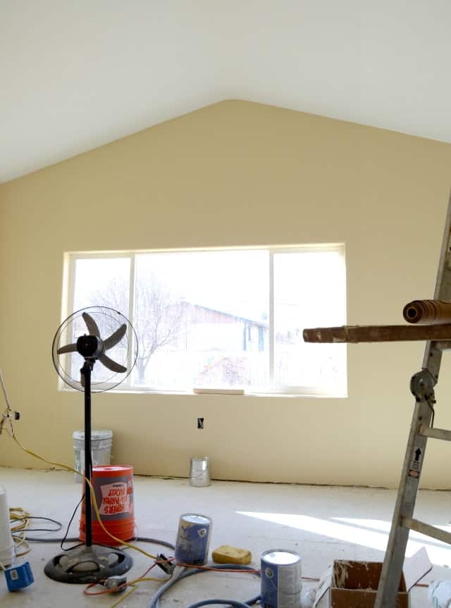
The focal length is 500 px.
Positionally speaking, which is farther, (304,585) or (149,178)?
(149,178)

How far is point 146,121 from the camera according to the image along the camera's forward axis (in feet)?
14.9

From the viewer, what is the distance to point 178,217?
14.8 ft

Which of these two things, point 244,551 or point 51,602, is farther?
point 244,551

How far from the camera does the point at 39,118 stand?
158 inches

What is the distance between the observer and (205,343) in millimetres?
4457

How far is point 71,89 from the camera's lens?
3764 mm

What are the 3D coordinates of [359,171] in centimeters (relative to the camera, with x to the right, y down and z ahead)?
(114, -113, 423)

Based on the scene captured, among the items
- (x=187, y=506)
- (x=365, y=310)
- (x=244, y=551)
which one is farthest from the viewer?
(x=365, y=310)

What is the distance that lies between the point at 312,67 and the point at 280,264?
1.59 metres

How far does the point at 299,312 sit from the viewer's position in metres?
4.32

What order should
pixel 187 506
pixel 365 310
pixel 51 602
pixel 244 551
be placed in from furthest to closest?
pixel 365 310
pixel 187 506
pixel 244 551
pixel 51 602

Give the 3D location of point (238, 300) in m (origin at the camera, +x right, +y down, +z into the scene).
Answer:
(0.12, -0.03, 4.45)

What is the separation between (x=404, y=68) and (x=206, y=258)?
85.6 inches

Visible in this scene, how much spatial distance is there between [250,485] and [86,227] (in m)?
2.76

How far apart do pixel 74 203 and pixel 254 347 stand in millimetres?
2200

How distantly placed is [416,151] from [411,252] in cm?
85

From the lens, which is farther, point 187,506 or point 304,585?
point 187,506

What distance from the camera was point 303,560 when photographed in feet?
8.31

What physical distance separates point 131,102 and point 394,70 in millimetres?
2094

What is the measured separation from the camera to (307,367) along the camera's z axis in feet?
13.9

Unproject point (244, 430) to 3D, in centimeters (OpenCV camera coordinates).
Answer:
(16, 107, 420)

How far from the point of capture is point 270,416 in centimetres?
416
